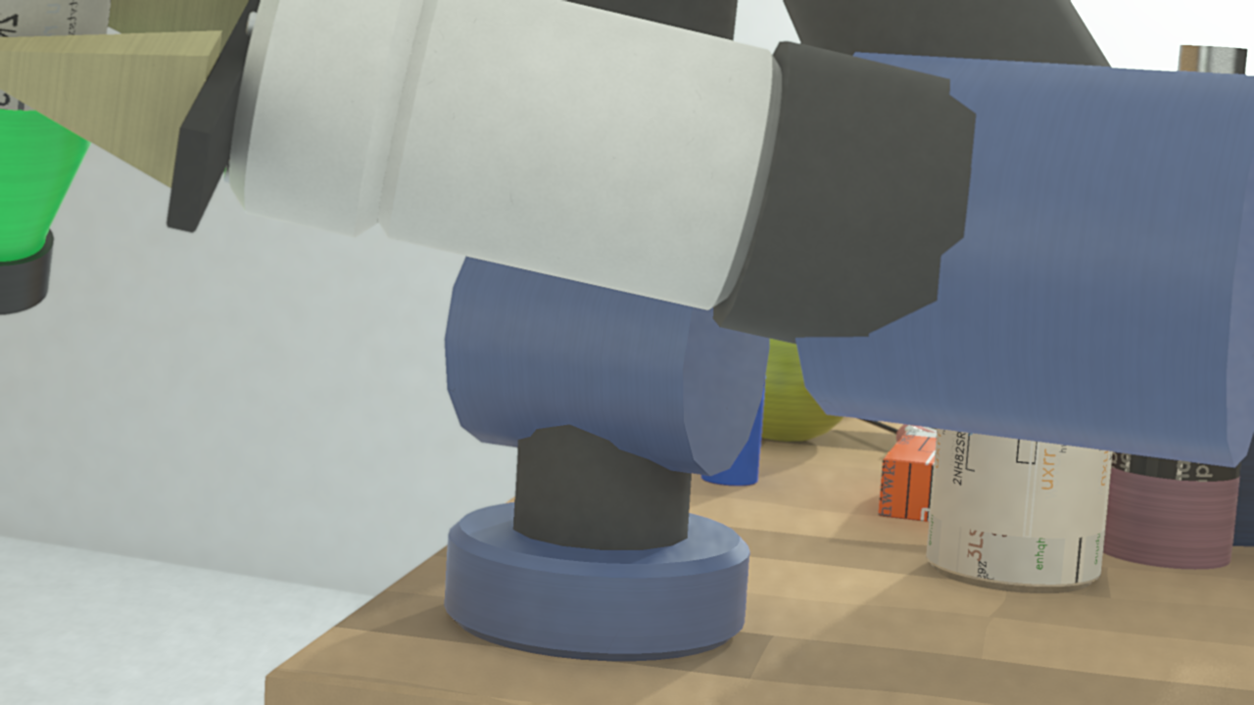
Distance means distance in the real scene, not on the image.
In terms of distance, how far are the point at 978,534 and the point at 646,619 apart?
19.7 cm

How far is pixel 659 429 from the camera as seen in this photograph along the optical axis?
717 millimetres

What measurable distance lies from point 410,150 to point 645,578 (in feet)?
1.044

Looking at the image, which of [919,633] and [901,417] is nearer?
[901,417]

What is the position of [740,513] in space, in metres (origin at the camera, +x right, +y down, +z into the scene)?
(0.054, 0.076, 0.980)

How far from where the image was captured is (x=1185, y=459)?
450mm

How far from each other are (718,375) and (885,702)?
0.128 meters

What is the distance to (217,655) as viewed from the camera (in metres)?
3.501

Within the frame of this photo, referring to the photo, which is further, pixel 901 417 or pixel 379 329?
pixel 379 329

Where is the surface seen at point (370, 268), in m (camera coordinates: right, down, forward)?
(-0.479, -0.157, 3.871)

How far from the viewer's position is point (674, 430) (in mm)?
715

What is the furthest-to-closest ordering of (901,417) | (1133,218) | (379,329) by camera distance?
1. (379,329)
2. (901,417)
3. (1133,218)

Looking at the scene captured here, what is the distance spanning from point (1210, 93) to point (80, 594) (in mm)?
3611

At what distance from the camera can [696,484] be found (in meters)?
1.043

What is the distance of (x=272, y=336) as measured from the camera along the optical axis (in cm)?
395.9

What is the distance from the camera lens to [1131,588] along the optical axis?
0.879 metres

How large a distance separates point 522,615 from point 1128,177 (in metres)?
0.356

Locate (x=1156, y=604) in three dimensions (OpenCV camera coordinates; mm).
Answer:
(218, 104, 854)

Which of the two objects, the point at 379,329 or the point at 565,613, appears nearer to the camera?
the point at 565,613

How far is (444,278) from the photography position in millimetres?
3821

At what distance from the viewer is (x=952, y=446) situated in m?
0.868

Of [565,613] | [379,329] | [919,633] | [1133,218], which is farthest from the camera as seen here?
[379,329]

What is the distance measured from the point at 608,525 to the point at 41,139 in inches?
13.16
